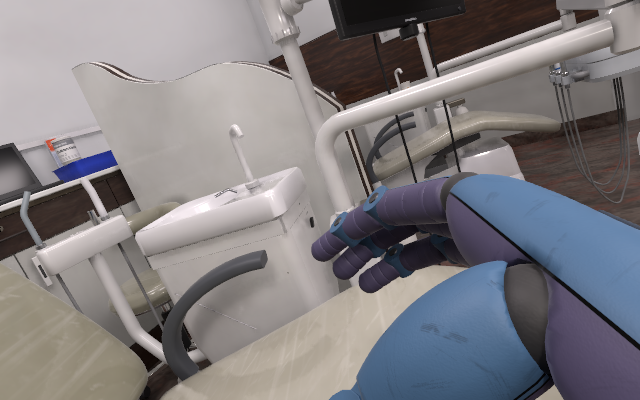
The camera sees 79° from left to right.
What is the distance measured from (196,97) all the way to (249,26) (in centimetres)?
256.8

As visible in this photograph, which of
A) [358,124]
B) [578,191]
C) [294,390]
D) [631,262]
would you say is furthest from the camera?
[578,191]

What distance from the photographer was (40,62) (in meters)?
2.115

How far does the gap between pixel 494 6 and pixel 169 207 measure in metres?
2.657

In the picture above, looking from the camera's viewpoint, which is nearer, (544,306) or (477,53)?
(544,306)

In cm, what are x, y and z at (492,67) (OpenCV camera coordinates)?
(36.4, -28.0, 82.6)

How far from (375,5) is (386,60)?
2546 mm

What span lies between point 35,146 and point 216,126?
3.949 ft

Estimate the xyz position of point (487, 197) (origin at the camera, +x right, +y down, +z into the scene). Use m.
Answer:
(0.046, -0.001, 0.106)

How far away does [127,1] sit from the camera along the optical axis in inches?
103.66

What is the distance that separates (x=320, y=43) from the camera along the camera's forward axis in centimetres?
352.7

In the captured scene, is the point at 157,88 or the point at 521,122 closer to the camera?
the point at 157,88

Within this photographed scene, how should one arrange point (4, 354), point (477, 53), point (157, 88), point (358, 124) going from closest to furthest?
point (4, 354)
point (358, 124)
point (157, 88)
point (477, 53)

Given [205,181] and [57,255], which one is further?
[205,181]

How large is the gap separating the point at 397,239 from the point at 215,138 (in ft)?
4.525

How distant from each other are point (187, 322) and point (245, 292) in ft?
0.710

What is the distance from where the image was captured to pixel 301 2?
1026 millimetres

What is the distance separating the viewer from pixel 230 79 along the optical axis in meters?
1.357

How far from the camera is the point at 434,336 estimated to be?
0.270 feet

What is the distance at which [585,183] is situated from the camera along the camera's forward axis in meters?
2.040

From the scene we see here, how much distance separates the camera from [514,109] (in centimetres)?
302.3

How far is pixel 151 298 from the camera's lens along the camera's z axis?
1434 millimetres

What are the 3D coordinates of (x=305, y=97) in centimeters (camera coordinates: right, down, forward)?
(-4.1, -29.2, 111.6)
